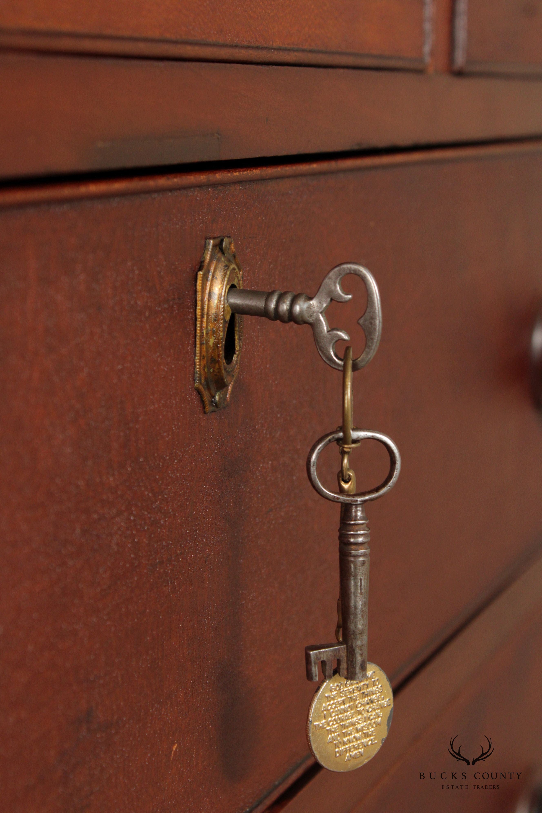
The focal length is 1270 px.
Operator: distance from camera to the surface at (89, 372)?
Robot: 12.2 inches.
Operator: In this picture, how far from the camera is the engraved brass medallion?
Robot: 14.5 inches.
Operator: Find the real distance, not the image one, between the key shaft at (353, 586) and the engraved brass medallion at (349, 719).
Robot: 1.7 inches.
